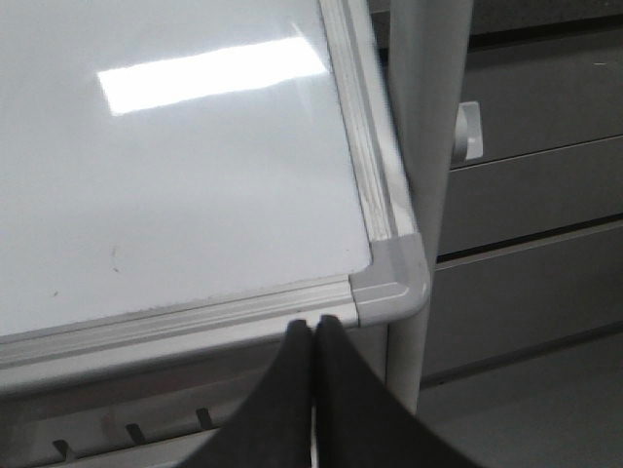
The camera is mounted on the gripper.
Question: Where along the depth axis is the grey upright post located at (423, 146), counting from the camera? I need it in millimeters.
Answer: Roughly 191 mm.

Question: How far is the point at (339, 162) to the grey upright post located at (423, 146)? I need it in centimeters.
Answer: Roughly 3.5 cm.

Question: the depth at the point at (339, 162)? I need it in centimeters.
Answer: Roughly 19.7 cm.

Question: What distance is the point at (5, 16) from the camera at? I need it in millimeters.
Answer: Roughly 200 mm.

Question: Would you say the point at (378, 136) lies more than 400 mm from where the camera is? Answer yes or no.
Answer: No.

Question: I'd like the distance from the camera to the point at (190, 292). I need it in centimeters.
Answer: Roughly 18.1 cm.

